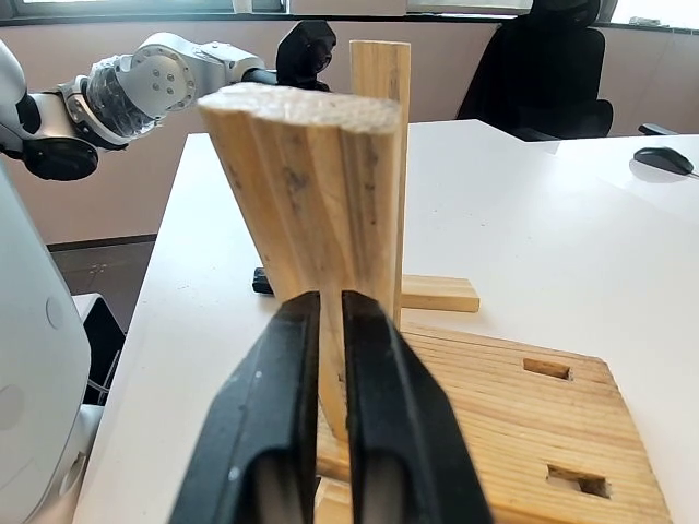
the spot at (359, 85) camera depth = 13.2 centimetres
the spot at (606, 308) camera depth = 34.0 centimetres
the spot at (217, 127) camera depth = 8.3 centimetres
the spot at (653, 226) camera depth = 45.9 centimetres
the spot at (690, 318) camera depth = 32.5 centimetres
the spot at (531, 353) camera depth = 25.9 centimetres
